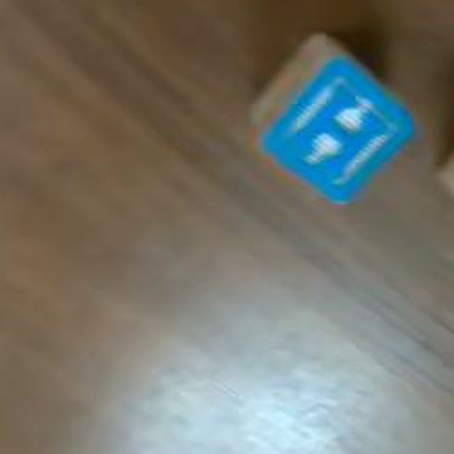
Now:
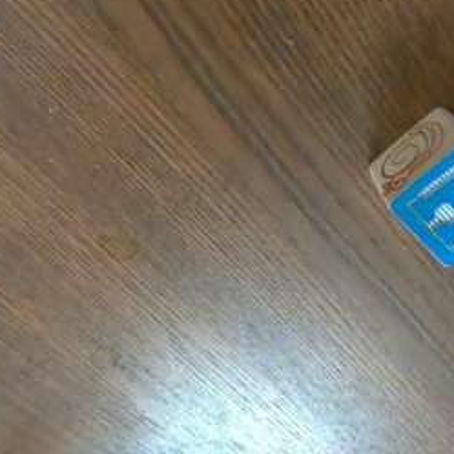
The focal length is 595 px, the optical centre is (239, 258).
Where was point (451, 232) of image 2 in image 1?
[335, 165]
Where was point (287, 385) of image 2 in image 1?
[218, 352]
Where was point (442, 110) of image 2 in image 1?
[319, 34]
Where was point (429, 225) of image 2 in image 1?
[309, 159]
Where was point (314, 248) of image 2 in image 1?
[213, 202]
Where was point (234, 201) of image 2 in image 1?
[118, 160]
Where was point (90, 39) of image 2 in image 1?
out of view
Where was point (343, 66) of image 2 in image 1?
out of view
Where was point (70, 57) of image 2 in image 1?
out of view
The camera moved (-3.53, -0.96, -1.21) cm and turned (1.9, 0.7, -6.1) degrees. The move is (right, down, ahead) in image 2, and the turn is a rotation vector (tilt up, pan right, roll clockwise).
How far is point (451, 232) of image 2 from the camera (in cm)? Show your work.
Match in image 1: (335, 165)
Lens distortion: small
With the camera's turn undone = (335, 165) rotated by (-1.9, -0.7, 6.1) degrees = (335, 195)
Shift in x = 335 - 451 = -116 px
Pixels from centre = 335 - 239 = 96 px
Depth = (focal length × move right - pixels from centre × move ahead) / shift = (595 × (-3.53) - 96 × (-1.21)) / (-116) = (-2100.35 - (-116.16)) / (-116) = -1984.19 / (-116) = 17.1 cm
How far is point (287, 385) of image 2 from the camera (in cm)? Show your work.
Match in image 1: (218, 352)
Lens distortion: small
With the camera's turn undone = (218, 352) rotated by (-1.9, -0.7, 6.1) degrees = (200, 369)
Shift in x = 200 - 287 = -87 px
Pixels from centre = 200 - 239 = -39 px
Depth = (focal length × move right - pixels from centre × move ahead) / shift = (595 × (-3.53) - (-39) × (-1.21)) / (-87) = (-2100.35 - 47.19) / (-87) = -2147.54 / (-87) = 24.7 cm
